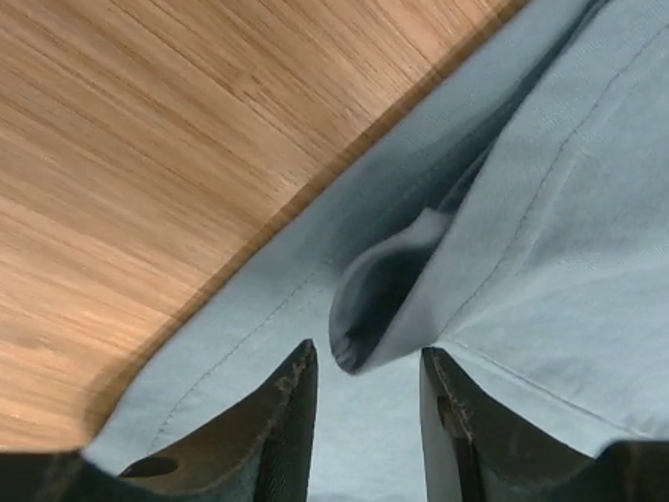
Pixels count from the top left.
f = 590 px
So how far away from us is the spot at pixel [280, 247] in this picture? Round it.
15 cm
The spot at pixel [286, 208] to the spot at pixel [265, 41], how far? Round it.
4 cm
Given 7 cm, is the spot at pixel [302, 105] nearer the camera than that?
no
